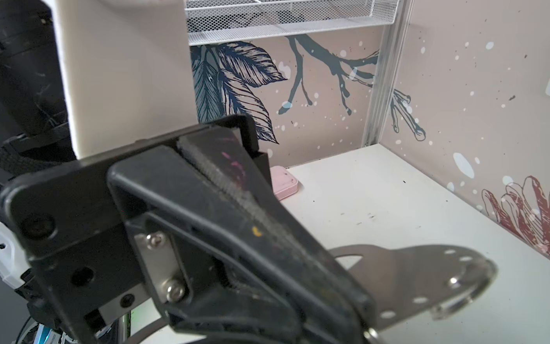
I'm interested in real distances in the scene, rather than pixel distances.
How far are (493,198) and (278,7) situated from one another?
1.946 feet

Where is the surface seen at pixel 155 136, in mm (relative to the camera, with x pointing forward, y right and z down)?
(106, -48, -13)

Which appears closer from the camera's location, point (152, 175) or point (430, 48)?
point (152, 175)

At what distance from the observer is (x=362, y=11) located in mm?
619

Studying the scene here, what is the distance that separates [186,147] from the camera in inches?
3.56

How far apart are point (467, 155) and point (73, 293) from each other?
746 mm

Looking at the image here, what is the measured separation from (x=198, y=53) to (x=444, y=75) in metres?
0.560

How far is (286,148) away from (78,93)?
0.706m

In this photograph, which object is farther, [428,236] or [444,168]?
[444,168]

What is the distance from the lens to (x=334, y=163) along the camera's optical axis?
0.742 m

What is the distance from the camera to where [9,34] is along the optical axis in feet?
0.395

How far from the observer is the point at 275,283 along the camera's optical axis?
0.194 feet

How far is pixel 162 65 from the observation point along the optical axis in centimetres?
9.7

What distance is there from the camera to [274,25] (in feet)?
1.837

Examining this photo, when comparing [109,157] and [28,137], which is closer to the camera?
[109,157]

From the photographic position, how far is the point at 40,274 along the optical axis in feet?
0.254

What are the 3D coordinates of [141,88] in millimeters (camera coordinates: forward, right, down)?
(95, -48, -28)
